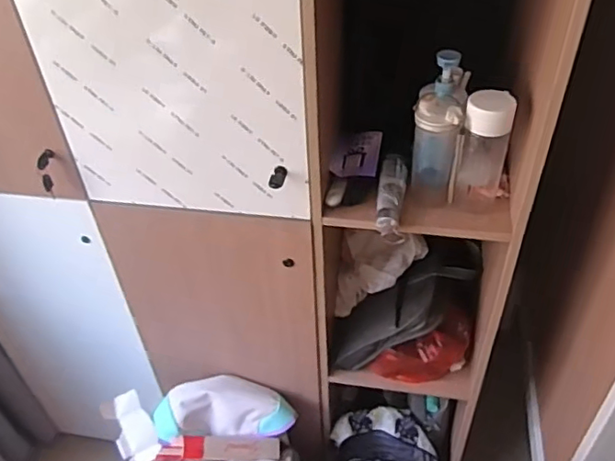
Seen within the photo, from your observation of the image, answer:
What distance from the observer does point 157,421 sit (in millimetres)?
1301

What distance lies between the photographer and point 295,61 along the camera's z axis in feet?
2.609

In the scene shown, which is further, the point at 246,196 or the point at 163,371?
the point at 163,371

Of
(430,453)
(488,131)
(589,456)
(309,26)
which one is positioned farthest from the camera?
(430,453)

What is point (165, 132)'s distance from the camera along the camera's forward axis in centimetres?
92.9

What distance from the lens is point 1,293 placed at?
146.8cm

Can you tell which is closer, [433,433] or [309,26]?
[309,26]

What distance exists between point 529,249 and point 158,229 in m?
0.951

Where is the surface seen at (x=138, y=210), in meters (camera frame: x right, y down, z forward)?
(-0.327, -0.038, 1.083)

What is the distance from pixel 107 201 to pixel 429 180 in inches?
23.83

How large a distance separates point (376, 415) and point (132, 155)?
3.091 ft

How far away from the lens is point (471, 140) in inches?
34.86

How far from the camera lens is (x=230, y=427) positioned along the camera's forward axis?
1.310m

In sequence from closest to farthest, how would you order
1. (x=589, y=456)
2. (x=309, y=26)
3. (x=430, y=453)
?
1. (x=309, y=26)
2. (x=589, y=456)
3. (x=430, y=453)

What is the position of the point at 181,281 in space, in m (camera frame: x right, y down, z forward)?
(-0.270, 0.109, 1.199)

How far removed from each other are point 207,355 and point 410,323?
48.7 cm

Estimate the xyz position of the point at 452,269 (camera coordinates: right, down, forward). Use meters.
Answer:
(0.317, 0.085, 1.220)

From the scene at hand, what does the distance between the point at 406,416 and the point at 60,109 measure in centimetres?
112.4

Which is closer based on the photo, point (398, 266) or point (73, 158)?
point (73, 158)

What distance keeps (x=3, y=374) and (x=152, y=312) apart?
0.703 meters

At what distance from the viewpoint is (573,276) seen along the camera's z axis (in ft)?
3.865

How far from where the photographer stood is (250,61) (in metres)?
0.813

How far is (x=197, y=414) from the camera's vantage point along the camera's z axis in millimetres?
1288
